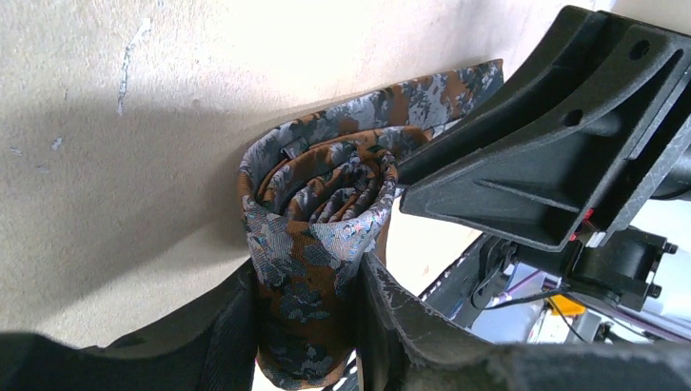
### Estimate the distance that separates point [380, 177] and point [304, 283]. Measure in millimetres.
As the crow flies, point [380, 177] to point [304, 283] is 55mm.

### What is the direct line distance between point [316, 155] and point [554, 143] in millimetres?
The direct distance between point [316, 155] and point [554, 143] works out to 107mm.

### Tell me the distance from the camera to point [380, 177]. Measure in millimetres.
From where the picture was taken, point [380, 177] is about 152mm away.

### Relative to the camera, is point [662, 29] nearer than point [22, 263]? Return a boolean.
False

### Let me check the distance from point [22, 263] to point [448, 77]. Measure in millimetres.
The distance separating point [22, 263] and point [448, 77] is roughly 241mm.

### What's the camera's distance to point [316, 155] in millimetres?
Along the camera's viewing axis, point [316, 155] is 154mm out.

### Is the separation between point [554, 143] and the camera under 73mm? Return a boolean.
False

